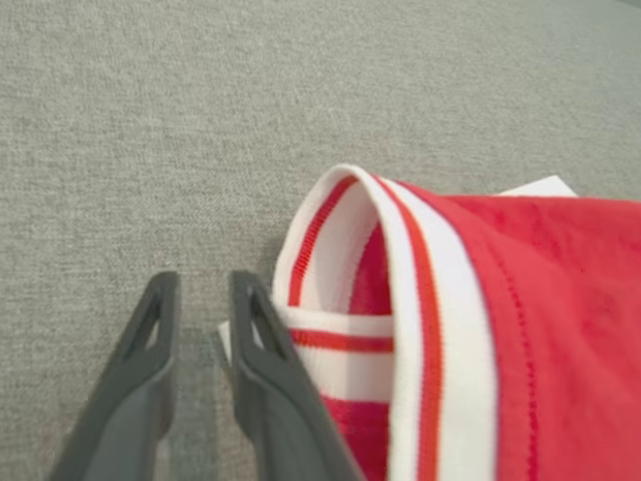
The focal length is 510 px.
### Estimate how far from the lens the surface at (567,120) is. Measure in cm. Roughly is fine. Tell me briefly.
Approximately 28 cm.

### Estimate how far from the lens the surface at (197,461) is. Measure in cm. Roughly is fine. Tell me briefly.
Approximately 11 cm.

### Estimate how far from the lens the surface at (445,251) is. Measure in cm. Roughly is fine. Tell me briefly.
Approximately 10 cm.

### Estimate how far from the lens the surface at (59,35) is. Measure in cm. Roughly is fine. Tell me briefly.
Approximately 14 cm.

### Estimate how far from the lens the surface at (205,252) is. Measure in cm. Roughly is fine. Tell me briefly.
Approximately 13 cm.

